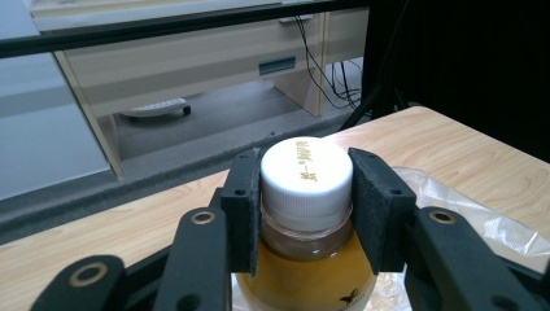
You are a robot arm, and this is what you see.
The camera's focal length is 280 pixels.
Query: Could you tell me whether the cap at <306, 165> would fit into a gap 0.49 inches wide? Reply YES or NO.
Result: NO.
